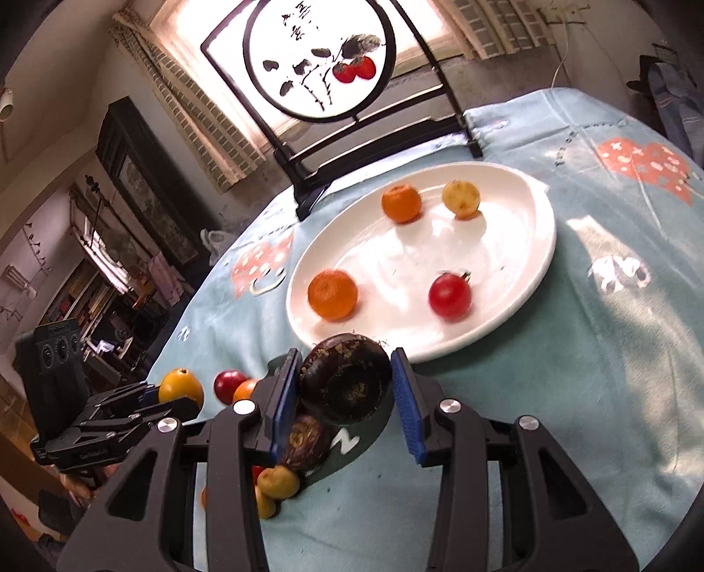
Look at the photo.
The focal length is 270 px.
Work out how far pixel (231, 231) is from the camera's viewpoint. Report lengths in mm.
About 1625 millimetres.

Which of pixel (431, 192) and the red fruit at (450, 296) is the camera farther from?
Pixel (431, 192) sits farther back.

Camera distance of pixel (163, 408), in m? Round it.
I'd say 0.14 metres.

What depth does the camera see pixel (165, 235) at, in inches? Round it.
Its depth is about 61 inches.

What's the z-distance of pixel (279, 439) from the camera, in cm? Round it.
Maybe 7 centimetres.

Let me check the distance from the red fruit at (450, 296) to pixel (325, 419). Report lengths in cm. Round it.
It's about 11 centimetres.

